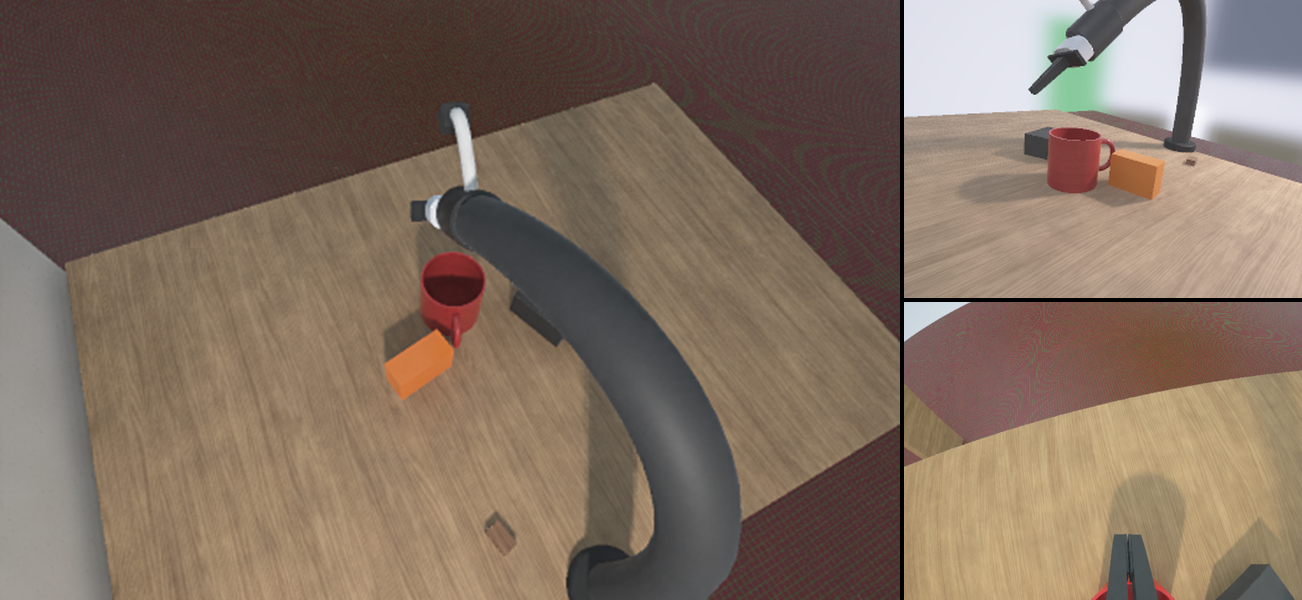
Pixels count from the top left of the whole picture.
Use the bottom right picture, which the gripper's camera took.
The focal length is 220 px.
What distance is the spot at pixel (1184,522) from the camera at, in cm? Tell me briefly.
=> The spot at pixel (1184,522) sits 26.8 cm from the camera.
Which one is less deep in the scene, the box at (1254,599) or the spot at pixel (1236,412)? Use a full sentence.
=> Looking at the box at (1254,599) and the spot at pixel (1236,412), what sits nearer the lens is the box at (1254,599).
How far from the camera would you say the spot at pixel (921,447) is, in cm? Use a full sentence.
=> In camera coordinates, the spot at pixel (921,447) has a depth of 103.8 cm.
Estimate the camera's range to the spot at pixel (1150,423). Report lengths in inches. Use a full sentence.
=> The spot at pixel (1150,423) is at a depth of 13.4 in.
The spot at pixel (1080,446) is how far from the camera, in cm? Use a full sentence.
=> Measured from the camera, the spot at pixel (1080,446) is 33.6 cm away.
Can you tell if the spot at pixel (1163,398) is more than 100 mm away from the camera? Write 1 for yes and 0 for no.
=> 1
